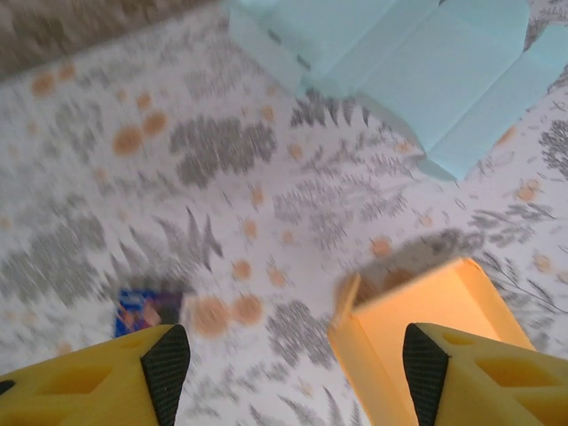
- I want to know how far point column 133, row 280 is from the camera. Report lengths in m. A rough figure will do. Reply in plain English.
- Judging by eye, point column 133, row 280 is 0.38 m from the camera.
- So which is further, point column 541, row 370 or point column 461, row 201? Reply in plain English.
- Depth comparison of point column 541, row 370 and point column 461, row 201: the farther is point column 461, row 201.
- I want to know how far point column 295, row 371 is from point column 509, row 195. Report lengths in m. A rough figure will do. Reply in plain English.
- distance from point column 295, row 371 to point column 509, row 195 is roughly 0.25 m
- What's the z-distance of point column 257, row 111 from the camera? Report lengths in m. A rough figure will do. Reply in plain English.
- Along the camera's viewing axis, point column 257, row 111 is 0.39 m out.
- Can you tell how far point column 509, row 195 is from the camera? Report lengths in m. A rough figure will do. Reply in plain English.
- The distance from the camera to point column 509, row 195 is 0.31 m.
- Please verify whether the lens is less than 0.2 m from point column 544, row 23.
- no
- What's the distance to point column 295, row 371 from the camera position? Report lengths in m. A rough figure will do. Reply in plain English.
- The z-distance from the camera to point column 295, row 371 is 0.32 m.
